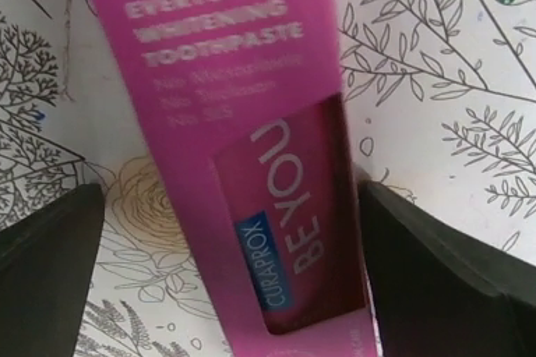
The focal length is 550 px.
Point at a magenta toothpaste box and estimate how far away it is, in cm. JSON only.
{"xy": [219, 103], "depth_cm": 9.3}
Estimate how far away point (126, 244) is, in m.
0.16
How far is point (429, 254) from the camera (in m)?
0.10
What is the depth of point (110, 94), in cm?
13.2
